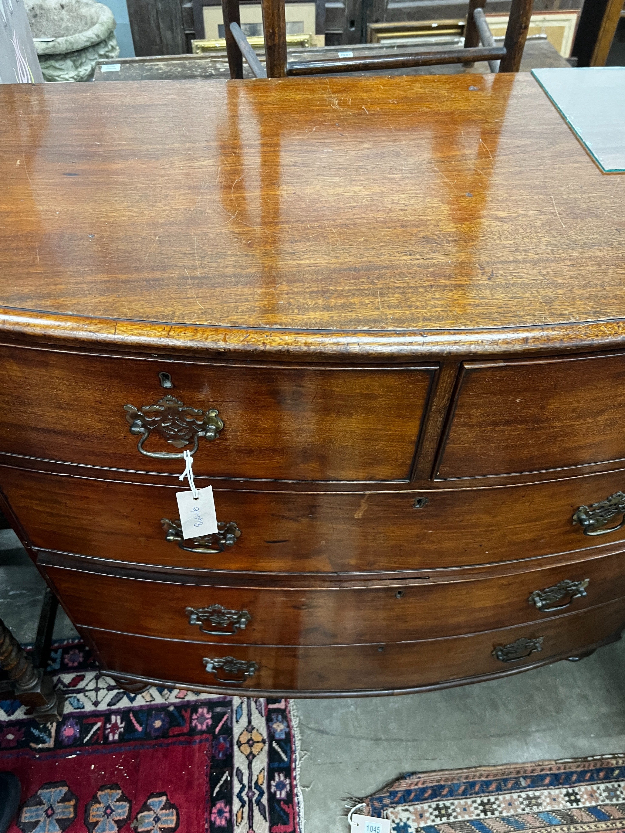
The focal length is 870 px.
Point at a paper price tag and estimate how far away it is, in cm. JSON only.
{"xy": [197, 512], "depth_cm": 97.8}
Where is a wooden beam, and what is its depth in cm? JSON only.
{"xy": [395, 60], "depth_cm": 142.4}
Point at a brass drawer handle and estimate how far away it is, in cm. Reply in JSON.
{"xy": [172, 425], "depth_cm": 89.7}
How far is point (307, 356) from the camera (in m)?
0.820
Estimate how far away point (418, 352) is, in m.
0.815
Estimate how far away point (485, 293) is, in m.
0.849
